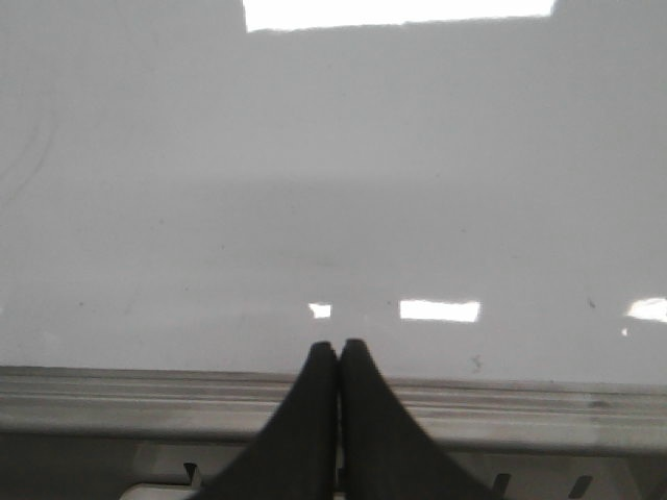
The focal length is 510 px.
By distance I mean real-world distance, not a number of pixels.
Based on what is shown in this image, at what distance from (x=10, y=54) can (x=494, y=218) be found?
17.2 centimetres

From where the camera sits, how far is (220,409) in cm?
16.1

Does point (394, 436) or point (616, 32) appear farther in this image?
point (616, 32)

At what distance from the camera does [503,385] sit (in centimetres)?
16.3

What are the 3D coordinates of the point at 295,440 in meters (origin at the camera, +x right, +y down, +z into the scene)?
(-0.006, 0.029, 0.075)

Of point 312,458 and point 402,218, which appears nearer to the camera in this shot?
point 312,458

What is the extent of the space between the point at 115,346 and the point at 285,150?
8.5 centimetres

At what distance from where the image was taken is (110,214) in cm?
17.1

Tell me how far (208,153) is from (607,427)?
154 millimetres

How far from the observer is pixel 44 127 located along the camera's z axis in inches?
6.81

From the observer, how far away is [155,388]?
0.163 m

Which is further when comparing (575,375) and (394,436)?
(575,375)

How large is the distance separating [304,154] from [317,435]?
0.110m

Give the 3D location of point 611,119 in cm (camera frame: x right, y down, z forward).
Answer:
(8.9, -3.9, 16.8)

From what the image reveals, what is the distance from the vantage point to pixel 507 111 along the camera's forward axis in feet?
0.555

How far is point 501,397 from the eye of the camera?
162 mm

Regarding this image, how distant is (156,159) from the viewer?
17.1 cm

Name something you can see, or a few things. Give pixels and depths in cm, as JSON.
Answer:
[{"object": "ledge", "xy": [521, 401], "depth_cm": 16.2}]
